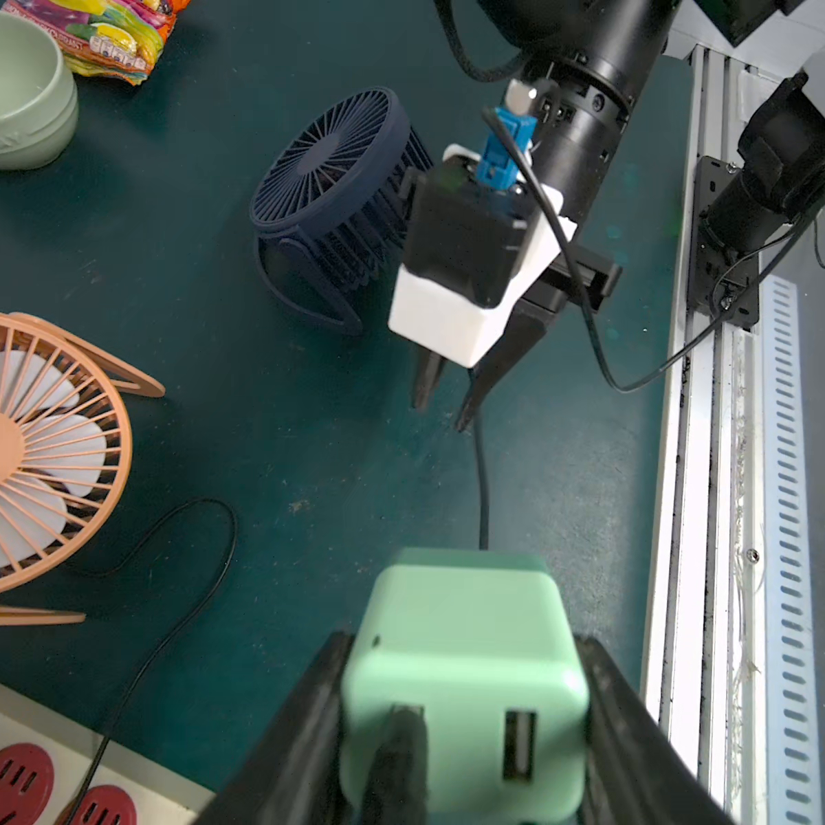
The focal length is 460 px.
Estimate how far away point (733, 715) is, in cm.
31.7
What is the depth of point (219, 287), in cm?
35.8
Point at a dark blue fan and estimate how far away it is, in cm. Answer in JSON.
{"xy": [324, 210], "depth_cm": 27.8}
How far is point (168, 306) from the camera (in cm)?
34.4
